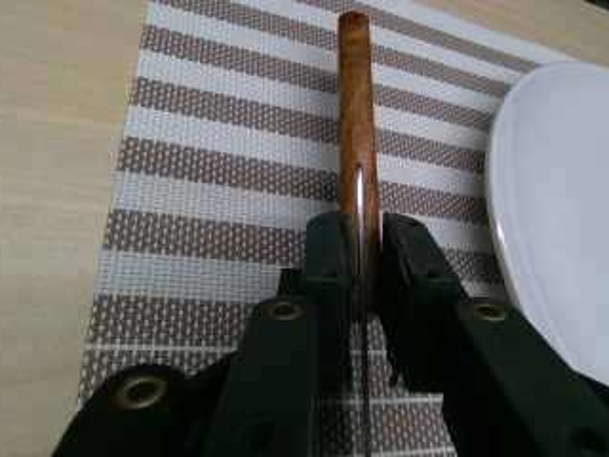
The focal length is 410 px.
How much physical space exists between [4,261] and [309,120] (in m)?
0.09

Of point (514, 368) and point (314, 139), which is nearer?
point (514, 368)

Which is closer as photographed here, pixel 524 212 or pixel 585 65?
pixel 524 212

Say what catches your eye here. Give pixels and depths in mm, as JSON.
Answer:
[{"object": "brown wooden handle", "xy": [356, 115], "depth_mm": 104}, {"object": "striped placemat", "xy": [212, 172], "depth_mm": 121}]

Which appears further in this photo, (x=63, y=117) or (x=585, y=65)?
(x=585, y=65)

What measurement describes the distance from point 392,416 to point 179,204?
80mm

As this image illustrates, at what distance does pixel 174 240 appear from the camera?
0.11 metres

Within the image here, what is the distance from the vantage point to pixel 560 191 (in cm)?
16.0

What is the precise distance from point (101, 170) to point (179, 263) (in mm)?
33

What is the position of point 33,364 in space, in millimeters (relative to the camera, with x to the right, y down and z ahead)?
(-57, 29, 89)

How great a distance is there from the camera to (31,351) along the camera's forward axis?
0.296 feet

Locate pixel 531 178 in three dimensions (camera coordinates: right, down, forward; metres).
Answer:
(0.088, -0.020, 0.154)

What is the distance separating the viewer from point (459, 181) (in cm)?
15.2

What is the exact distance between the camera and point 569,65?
0.18 meters

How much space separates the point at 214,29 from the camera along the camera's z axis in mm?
145

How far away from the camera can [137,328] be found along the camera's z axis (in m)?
0.10

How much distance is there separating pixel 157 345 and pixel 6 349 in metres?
0.03

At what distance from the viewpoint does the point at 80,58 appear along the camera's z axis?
0.12 meters
